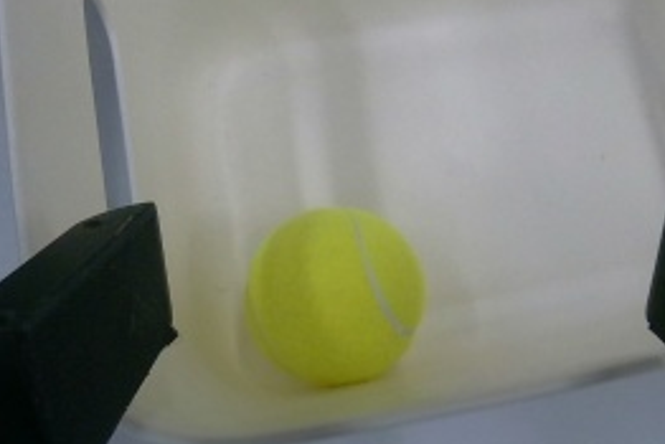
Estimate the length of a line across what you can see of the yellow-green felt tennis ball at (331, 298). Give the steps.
Actual span ≈ 7.5 cm
Opposite edges: (244, 298), (425, 298)
Span in pixels = 425 − 244 = 181 px
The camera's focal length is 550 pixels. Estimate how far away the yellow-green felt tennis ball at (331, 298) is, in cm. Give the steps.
Depth = focal length × actual span / span in pixels = 550 × 7.5 / 181 = 22.8 cm
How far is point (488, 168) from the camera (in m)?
0.262
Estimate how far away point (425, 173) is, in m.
0.261
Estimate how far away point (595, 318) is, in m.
0.243
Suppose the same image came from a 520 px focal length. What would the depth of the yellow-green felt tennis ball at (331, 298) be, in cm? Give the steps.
Depth = focal length × actual span / span in pixels = 520 × 7.5 / 181 = 21.5 cm
